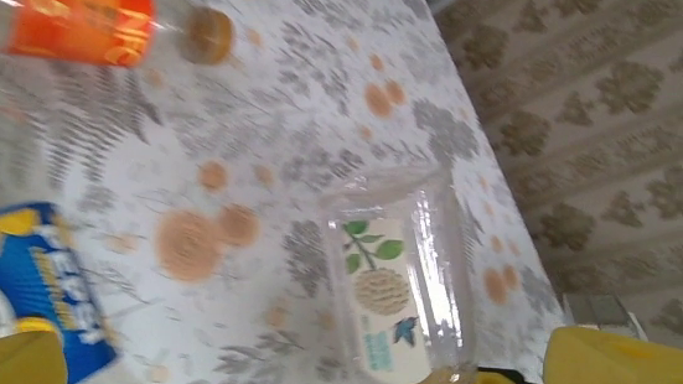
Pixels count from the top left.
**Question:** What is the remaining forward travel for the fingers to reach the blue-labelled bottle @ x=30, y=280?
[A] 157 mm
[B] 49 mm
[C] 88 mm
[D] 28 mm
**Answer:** C

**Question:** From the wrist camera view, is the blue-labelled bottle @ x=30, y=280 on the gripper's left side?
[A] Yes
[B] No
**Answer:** A

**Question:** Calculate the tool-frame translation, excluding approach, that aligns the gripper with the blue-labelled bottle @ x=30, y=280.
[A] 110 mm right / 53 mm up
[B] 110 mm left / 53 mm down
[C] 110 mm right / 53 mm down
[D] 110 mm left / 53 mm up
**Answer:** B

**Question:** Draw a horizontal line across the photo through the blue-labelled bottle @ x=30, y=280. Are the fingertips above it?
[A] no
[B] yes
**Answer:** A

